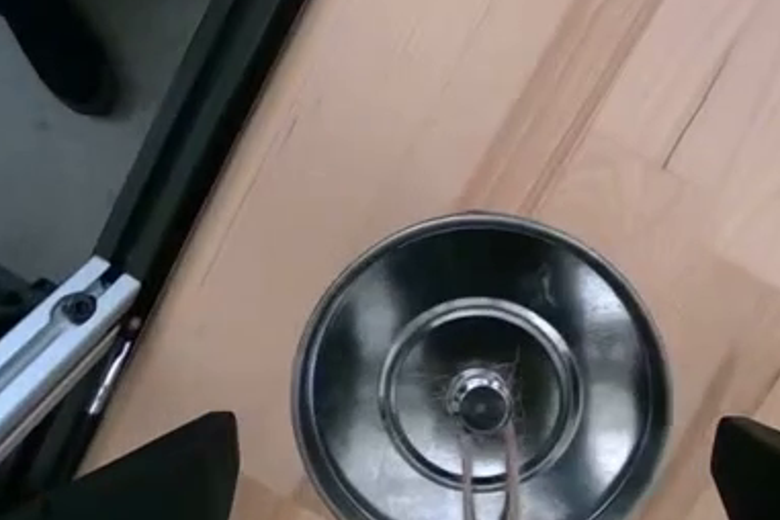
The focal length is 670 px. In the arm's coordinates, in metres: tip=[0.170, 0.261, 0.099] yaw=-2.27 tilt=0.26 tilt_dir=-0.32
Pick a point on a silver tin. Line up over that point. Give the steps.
Silver tin: at (482, 400)
Going straight down, the gripper lands at: (487, 415)
Gap right in the image ≈ -0.001 m
Gap up in the image ≈ 0.003 m
Image right, in the arm's axes = (cos(yaw), sin(yaw)) = (cos(-2.27), sin(-2.27)) = (-0.644, -0.765)
Image up, in the arm's axes = (-sin(yaw), cos(yaw)) = (0.765, -0.644)
Move = gap right × image right + gap up × image up = -0.001 × (-0.644, -0.765) + 0.003 × (0.765, -0.644) = (0.003, -0.001) m
Goal = tip + move = (0.170, 0.261) + (0.003, -0.001) = (0.173, 0.260) m
Distance to move = √(0.003² + (-0.001)²) = 0.003 m
Lined up before the move (within 0.02 m)? 0.003 < 0.02, so yes
